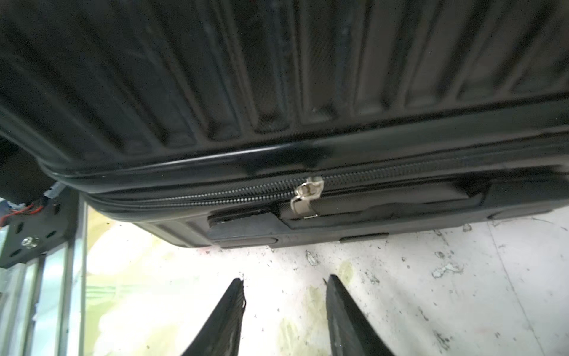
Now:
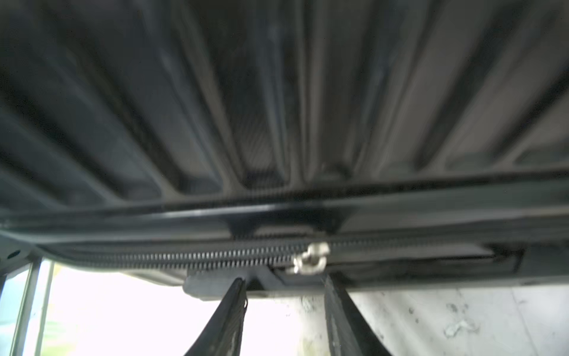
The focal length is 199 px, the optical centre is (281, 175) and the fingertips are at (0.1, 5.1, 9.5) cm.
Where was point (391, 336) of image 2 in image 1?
[386, 280]
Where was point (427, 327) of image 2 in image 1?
[417, 271]
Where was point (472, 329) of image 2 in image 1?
[456, 270]
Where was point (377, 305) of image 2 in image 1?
[372, 255]
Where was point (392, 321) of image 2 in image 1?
[387, 268]
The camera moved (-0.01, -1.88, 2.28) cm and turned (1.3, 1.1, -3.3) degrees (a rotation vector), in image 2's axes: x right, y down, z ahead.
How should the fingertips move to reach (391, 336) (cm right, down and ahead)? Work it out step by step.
In image 1: (386, 280)
Lens distortion: small
With the camera's turn undone = (386, 280) rotated by (-1.3, -1.1, 3.3) degrees = (376, 291)
Disparity in y = 291 - 336 = -45 px
Pixels from centre = 291 - 175 = 116 px
Depth = (focal length · move down - pixels from centre · move ahead) / disparity = (199 · (-1.88) - 116 · 2.28) / (-45) = (-374.12 - 264.48) / (-45) = -638.6 / (-45) = 14.2 cm
Right of the camera ≈ 7.9 cm
Down from the camera ≈ 10.7 cm
Offset = (right, down, depth) - fingertips = (7.9, 10.7, 14.2) - (0.1, 5.1, 9.5) = (7.8, 5.6, 4.7) cm
Between the fingers? no
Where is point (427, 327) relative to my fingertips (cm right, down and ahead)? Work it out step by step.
In image 1: (417, 271)
Lens distortion: small
With the camera's turn undone = (417, 271) rotated by (-1.3, -1.1, 3.3) degrees = (407, 283)
Disparity in y = 283 - 327 = -44 px
Pixels from centre = 283 - 175 = 108 px
Depth = (focal length · move down - pixels from centre · move ahead) / disparity = (199 · (-1.88) - 108 · 2.28) / (-44) = (-374.12 - 246.24) / (-44) = -620.36 / (-44) = 14.1 cm
Right of the camera ≈ 10.4 cm
Down from the camera ≈ 10.1 cm
Offset = (right, down, depth) - fingertips = (10.4, 10.1, 14.1) - (0.1, 5.1, 9.5) = (10.3, 5.0, 4.6) cm
Between the fingers? no
